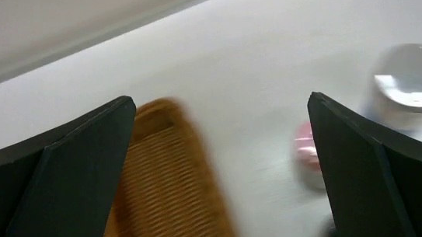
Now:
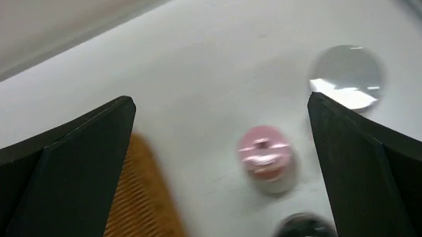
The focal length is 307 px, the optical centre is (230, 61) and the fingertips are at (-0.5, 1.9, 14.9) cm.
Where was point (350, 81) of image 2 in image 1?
[416, 80]
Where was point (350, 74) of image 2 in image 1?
[417, 73]
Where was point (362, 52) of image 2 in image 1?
out of view
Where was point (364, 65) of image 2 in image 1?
out of view
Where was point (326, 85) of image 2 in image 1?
[393, 81]
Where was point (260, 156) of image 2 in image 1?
[312, 147]
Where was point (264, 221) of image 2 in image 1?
[308, 216]
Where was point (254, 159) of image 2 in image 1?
[309, 150]
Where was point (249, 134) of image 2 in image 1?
[301, 126]
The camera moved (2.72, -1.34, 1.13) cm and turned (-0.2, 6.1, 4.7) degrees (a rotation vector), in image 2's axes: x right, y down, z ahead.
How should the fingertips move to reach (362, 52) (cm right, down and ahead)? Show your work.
Match in image 1: out of view, so can't triangulate
Depth ≈ 25.0 cm
Right of the camera = (x - centre x) × depth / focal length = (362 - 230) × 25.0 / 307 = 10.7 cm
Down from the camera = (y - centre y) × depth / focal length = (52 - 61) × 25.0 / 307 = -0.7 cm
Offset = (right, down, depth) - fingertips = (10.7, -0.7, 25.0) - (-0.5, 1.9, 14.9) = (11.2, -2.6, 10.1) cm
If I closed now, would that point be between the fingertips? no
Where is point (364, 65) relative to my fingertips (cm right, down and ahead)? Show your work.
Match in image 1: out of view, so can't triangulate
Depth ≈ 24.5 cm
Right of the camera = (x - centre x) × depth / focal length = (364 - 230) × 24.5 / 307 = 10.7 cm
Down from the camera = (y - centre y) × depth / focal length = (65 - 61) × 24.5 / 307 = 0.3 cm
Offset = (right, down, depth) - fingertips = (10.7, 0.3, 24.5) - (-0.5, 1.9, 14.9) = (11.2, -1.6, 9.6) cm
If I closed now, would that point be between the fingertips? no
